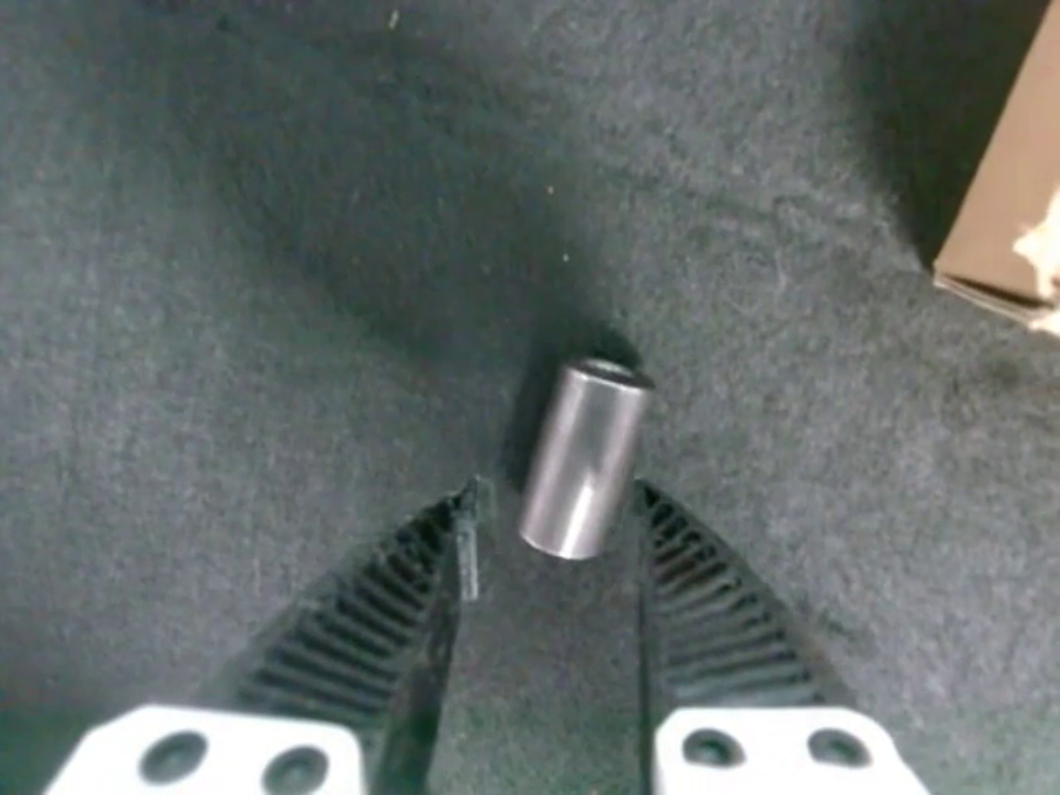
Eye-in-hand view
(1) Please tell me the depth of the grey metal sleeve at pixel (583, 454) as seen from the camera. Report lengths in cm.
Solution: around 13.4 centimeters
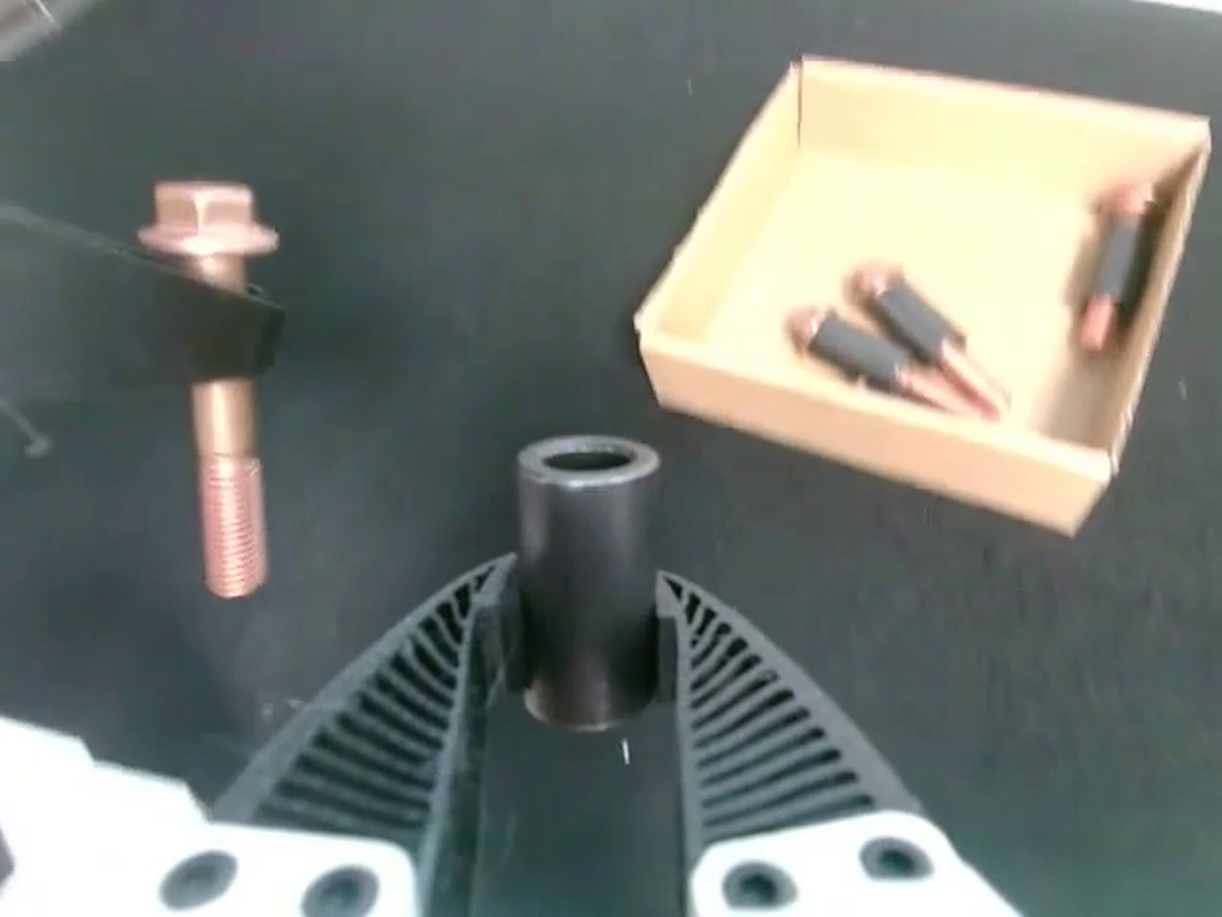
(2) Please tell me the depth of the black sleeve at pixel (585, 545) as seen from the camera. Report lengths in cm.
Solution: around 11.3 centimeters
